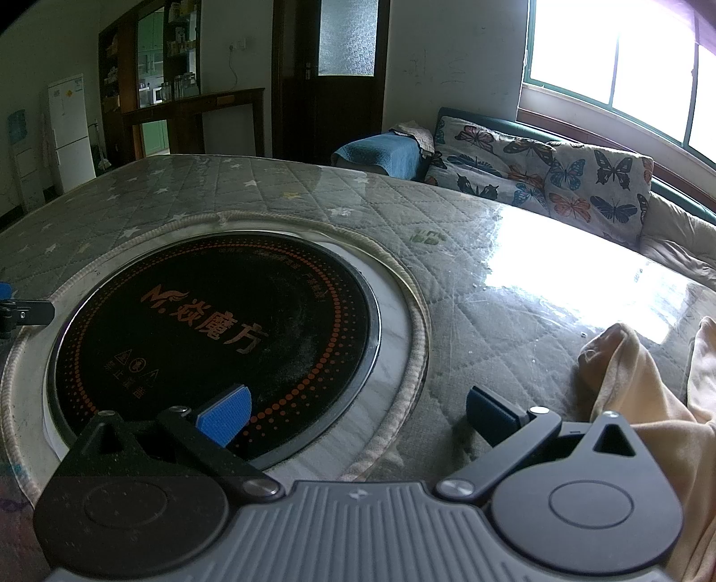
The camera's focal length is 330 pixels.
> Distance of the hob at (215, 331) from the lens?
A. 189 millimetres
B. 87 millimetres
A
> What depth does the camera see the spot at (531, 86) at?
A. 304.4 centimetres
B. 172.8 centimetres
B
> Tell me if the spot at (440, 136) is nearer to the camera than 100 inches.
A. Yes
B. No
A
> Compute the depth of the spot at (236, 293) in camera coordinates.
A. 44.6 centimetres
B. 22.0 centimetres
B
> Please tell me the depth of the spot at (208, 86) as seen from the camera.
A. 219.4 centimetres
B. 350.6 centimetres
A
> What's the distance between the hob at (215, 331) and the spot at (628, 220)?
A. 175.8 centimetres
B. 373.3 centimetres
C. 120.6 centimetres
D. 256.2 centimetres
A
